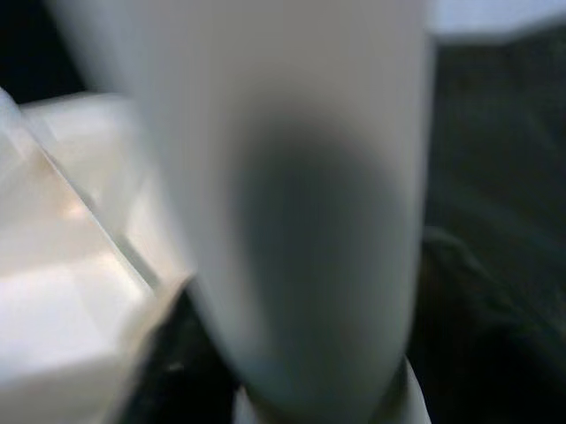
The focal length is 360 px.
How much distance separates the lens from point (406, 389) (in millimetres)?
65

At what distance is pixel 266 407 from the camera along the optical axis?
66 mm

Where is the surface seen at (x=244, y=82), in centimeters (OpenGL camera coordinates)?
(-0.5, 1.7, -4.8)

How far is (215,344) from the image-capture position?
0.060m

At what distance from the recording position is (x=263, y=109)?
4.8cm

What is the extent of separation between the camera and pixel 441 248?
66mm

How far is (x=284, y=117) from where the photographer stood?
4.8cm

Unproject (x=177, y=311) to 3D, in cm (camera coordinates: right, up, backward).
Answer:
(-1.9, -1.9, -6.4)

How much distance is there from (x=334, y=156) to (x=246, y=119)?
0.013m

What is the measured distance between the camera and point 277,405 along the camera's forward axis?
0.065 meters

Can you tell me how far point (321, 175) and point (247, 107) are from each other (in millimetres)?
14

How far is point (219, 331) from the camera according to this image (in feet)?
0.199

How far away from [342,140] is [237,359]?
0.134 ft

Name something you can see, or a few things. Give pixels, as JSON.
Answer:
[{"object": "white leg", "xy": [292, 202]}]

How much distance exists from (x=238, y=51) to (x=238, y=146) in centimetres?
1.2
